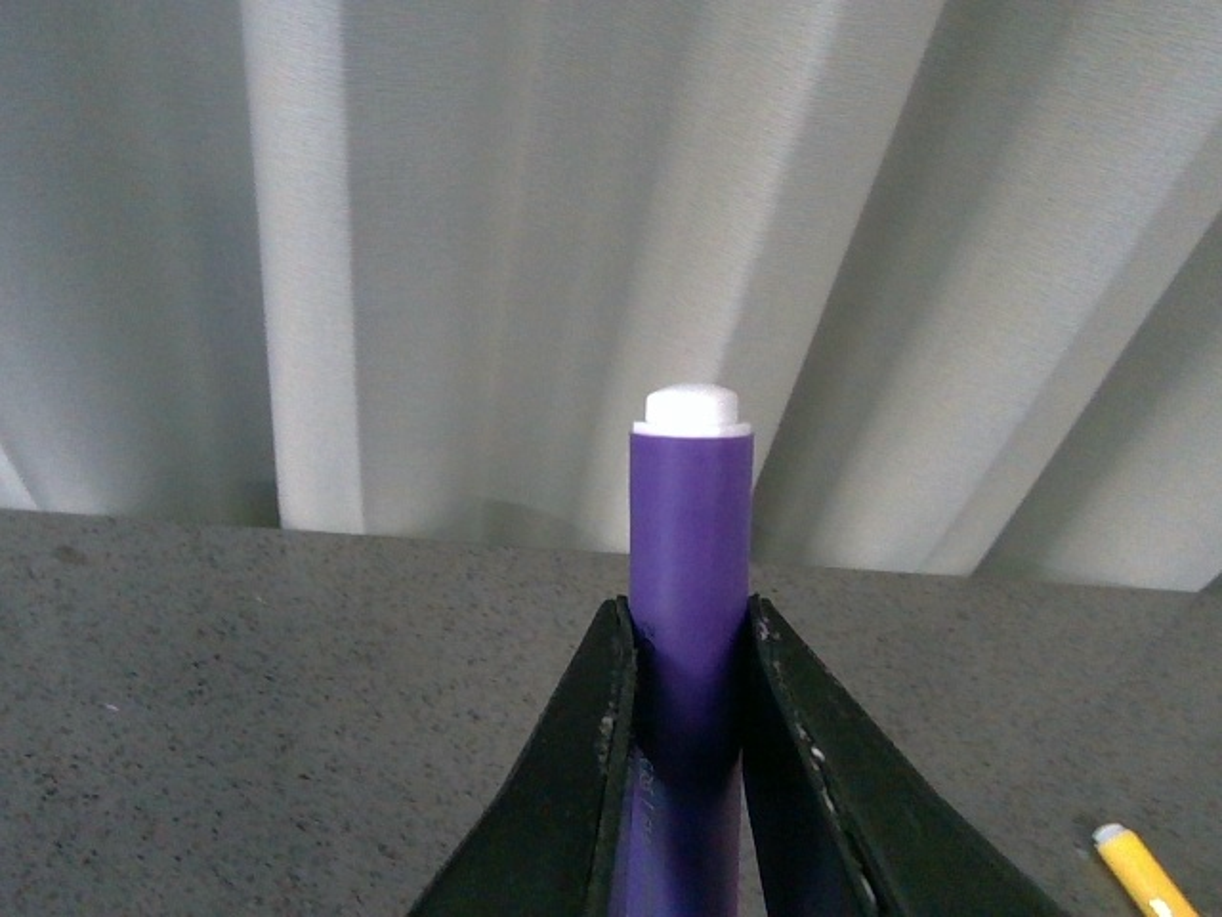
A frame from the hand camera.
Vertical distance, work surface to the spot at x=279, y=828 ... 0.0 cm
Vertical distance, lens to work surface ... 26.7 cm
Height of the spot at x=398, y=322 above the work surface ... 12.2 cm
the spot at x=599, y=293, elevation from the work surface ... 12.8 cm
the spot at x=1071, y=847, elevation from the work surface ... 0.0 cm
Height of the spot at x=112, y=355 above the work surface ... 8.0 cm
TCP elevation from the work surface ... 19.4 cm
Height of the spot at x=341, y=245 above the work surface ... 15.5 cm
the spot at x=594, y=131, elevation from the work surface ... 20.0 cm
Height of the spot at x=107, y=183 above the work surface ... 15.1 cm
